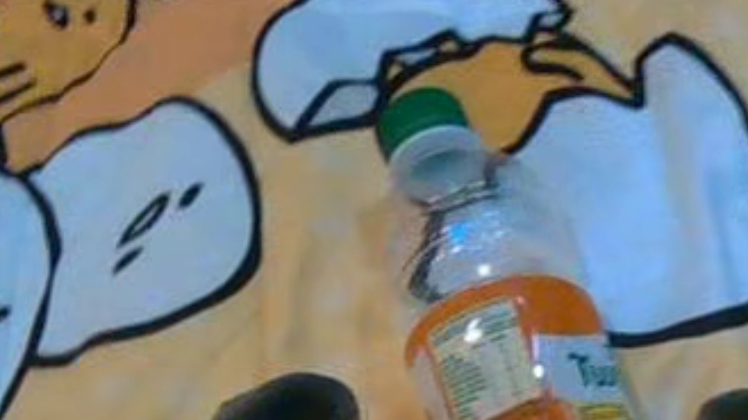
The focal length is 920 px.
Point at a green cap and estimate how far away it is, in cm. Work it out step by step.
Position in the image: (421, 110)
Edge pixels: (378, 133), (458, 100)
Span in the image = sqrt((458 - 378)**2 + (133 - 100)**2) = 87 px
Physical span ~ 2.9 cm
Depth = focal length * physical span / span in the image = 920 * 2.9 / 87 = 30.7 cm
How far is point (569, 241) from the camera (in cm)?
29.0
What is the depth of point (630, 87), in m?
0.337
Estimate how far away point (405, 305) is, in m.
0.284
